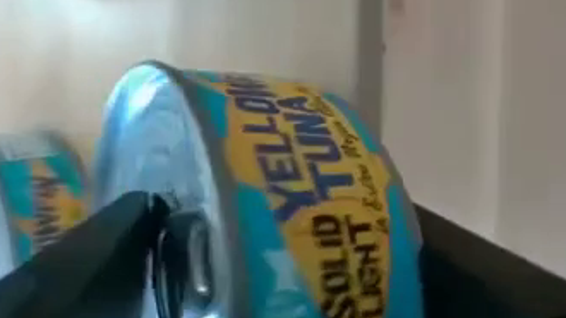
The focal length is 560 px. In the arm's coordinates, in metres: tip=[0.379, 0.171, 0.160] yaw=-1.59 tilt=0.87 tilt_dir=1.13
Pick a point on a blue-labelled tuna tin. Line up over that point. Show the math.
Blue-labelled tuna tin: pixel (254, 220)
Spot straight below the gripper: (544, 161)
Gap right in the picture ~ 0.024 m (measured in the arm's xy plane; from this camera angle, the point appears left of the landing spot)
Gap up in the picture ~ 0.006 m (measured in the arm's xy plane; from this camera angle, the point appears below the landing spot)
Picture right, in the arm's axes = (cos(yaw), sin(yaw)) = (cos(-1.59), sin(-1.59)) = (-0.019, -1.000)
Picture up, in the arm's axes = (-sin(yaw), cos(yaw)) = (1.000, -0.019)
Move = gap right * picture right + gap up * picture up = 0.024 * (-0.019, -1.000) + 0.006 * (1.000, -0.019) = (0.006, -0.024) m
New position = tip + move = (0.379, 0.171) + (0.006, -0.024) = (0.385, 0.147) m
Length of the move = sqrt(0.006**2 + (-0.024)**2) = 0.025 m
Lined up before moving (within 0.02 m)? 0.025 >= 0.02, so no
